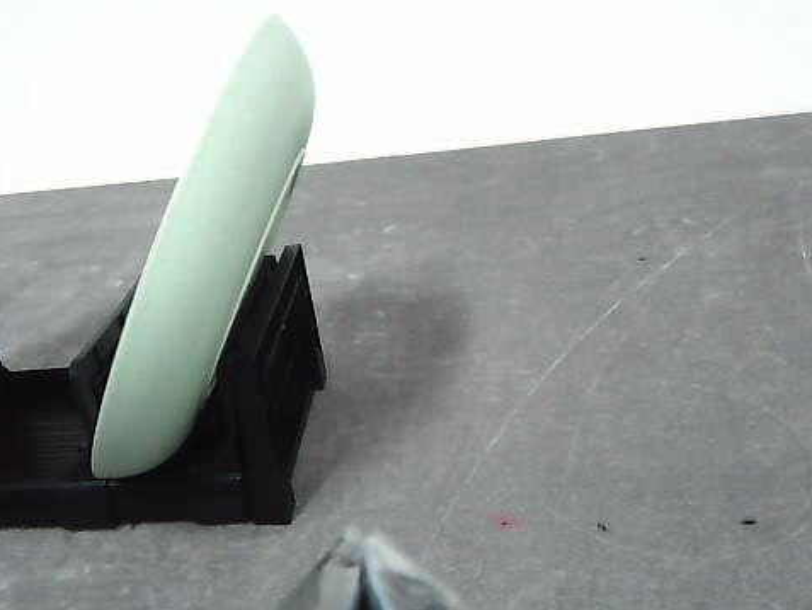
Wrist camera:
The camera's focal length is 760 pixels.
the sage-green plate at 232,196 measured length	17 centimeters.
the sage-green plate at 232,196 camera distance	24 centimeters.
